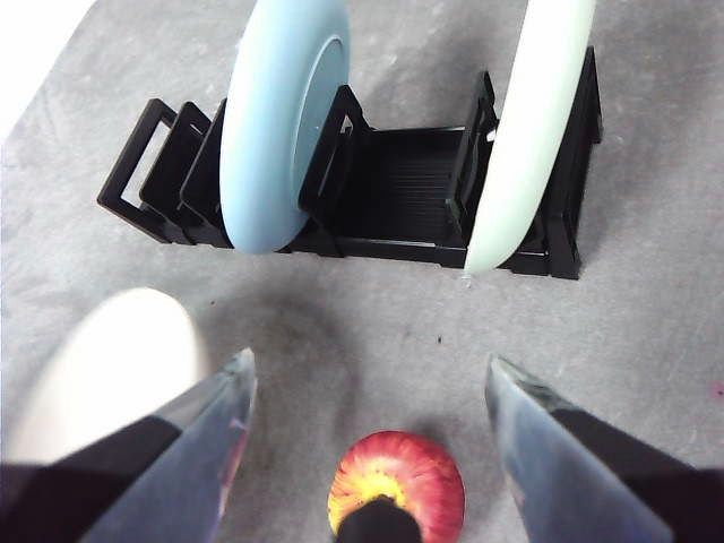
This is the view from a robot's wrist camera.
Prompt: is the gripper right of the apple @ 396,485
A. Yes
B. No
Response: B. No

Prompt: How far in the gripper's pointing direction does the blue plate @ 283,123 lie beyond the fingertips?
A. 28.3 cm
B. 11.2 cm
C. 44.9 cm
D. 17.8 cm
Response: D. 17.8 cm

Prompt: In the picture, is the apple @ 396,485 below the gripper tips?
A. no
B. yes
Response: B. yes

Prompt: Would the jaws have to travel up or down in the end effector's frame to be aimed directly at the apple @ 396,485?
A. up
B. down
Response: B. down

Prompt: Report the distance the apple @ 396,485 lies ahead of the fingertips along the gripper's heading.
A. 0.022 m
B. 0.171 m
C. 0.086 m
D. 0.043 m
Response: C. 0.086 m

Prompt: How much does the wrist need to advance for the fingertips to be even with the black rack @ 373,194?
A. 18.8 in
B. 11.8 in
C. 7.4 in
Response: B. 11.8 in

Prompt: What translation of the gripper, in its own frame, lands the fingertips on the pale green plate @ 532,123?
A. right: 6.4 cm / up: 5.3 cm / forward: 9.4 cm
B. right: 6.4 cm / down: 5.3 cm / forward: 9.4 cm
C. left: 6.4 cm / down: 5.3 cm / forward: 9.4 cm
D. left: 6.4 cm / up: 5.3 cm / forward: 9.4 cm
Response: A. right: 6.4 cm / up: 5.3 cm / forward: 9.4 cm

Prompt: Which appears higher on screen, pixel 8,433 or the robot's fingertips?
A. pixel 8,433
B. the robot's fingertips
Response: B. the robot's fingertips

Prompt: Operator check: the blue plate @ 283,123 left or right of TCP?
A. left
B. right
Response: A. left

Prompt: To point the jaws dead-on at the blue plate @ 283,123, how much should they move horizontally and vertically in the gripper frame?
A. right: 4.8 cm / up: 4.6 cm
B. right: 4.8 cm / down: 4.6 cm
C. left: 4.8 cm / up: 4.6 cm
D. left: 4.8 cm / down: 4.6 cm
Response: C. left: 4.8 cm / up: 4.6 cm

